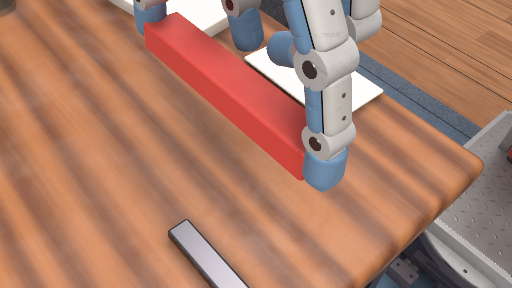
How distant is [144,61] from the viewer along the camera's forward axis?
2.000ft

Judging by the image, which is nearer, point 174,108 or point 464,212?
point 174,108

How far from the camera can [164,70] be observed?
23.63 inches

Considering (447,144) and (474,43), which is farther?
(474,43)

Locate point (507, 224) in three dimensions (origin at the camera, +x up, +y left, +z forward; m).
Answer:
(-0.184, -0.574, 1.059)

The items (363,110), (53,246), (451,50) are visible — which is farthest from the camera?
(451,50)

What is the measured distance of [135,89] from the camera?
0.572 metres

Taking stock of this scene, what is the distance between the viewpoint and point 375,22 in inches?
7.85

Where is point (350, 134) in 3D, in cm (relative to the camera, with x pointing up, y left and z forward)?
(0.4, -3.9, 18.9)

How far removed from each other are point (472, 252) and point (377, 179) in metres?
0.637

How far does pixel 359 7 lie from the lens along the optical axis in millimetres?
189

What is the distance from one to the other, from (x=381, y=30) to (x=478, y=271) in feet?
4.281

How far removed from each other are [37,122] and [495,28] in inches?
85.03

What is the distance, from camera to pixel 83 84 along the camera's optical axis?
1.876ft

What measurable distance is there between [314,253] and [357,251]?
0.042 metres

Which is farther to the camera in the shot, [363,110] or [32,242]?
[363,110]

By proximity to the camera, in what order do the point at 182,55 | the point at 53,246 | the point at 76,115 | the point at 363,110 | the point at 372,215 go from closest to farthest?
the point at 182,55 → the point at 53,246 → the point at 372,215 → the point at 76,115 → the point at 363,110

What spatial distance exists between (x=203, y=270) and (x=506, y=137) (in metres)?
1.047

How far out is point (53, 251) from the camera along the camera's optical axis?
0.420 m

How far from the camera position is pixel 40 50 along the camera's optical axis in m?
0.610

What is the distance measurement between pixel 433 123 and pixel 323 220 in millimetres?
1325

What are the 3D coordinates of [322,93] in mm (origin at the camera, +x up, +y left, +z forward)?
(19, -25, 172)

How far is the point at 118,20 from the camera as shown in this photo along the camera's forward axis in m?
0.668
